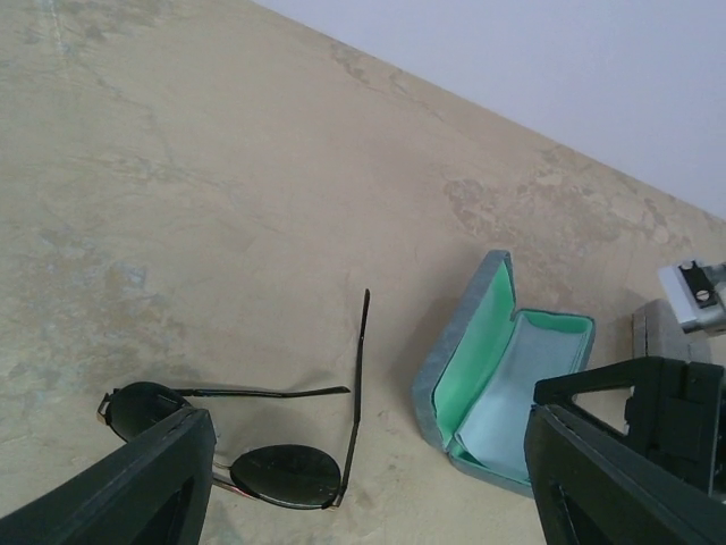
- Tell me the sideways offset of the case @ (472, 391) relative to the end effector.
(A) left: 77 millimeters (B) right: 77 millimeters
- B
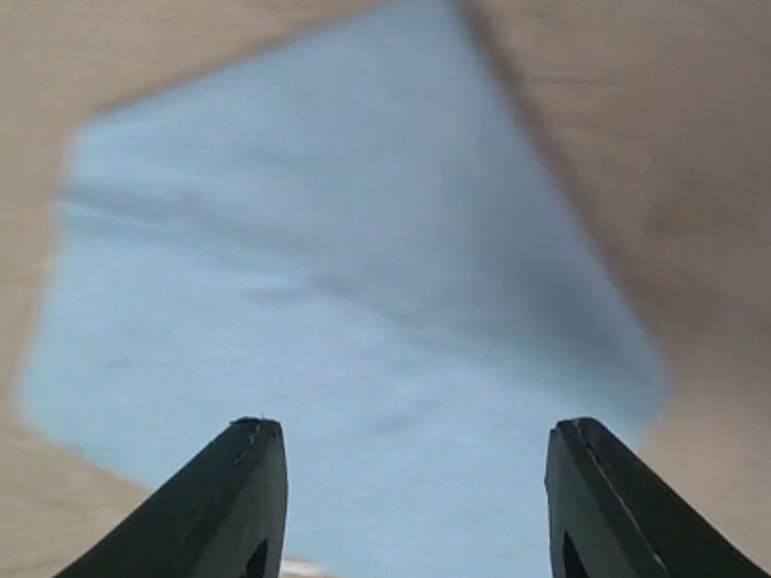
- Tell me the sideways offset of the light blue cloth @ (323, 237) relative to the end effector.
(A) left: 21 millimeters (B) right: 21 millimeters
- A
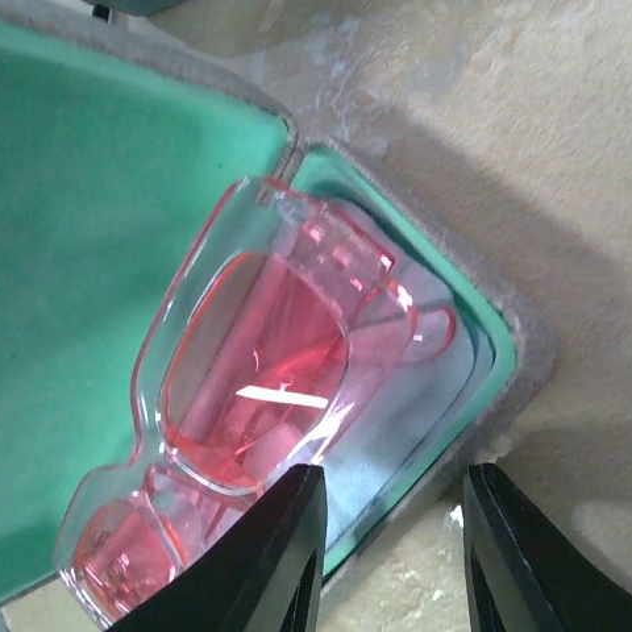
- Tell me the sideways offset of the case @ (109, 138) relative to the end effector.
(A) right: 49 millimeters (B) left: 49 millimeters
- B
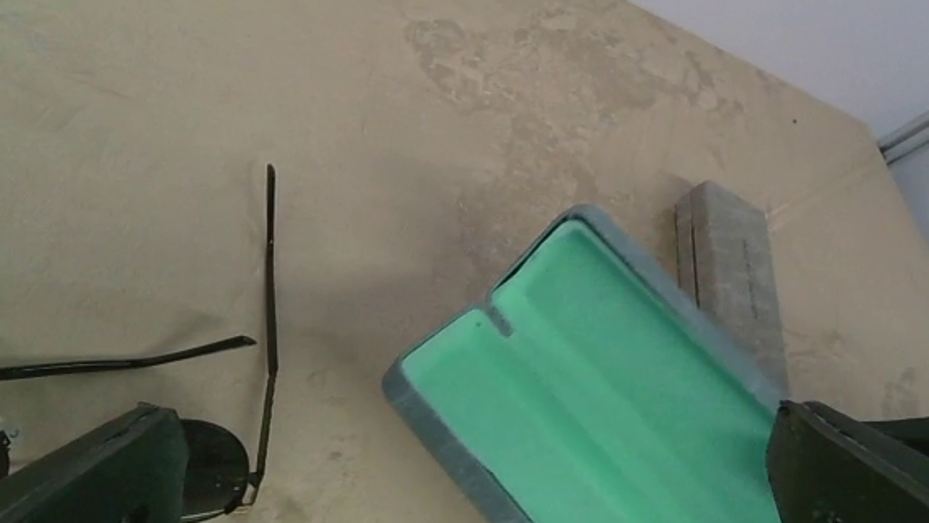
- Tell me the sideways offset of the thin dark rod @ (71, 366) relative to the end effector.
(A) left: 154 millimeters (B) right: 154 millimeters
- A
